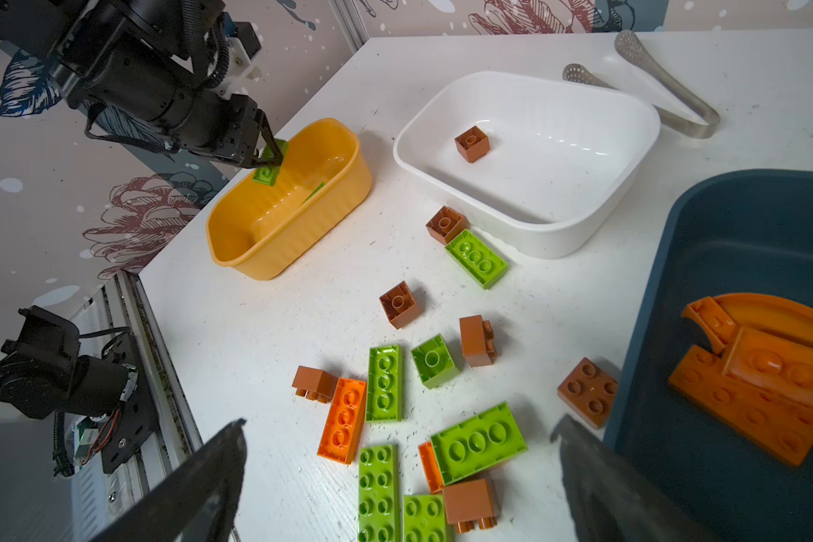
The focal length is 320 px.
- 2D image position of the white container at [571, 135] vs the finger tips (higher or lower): higher
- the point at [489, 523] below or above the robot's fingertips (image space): below
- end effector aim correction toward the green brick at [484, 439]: right 0.060m, then down 0.126m
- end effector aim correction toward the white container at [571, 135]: right 0.191m, then up 0.041m
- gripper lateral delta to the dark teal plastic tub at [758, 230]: right 0.265m
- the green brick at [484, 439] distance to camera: 0.228m
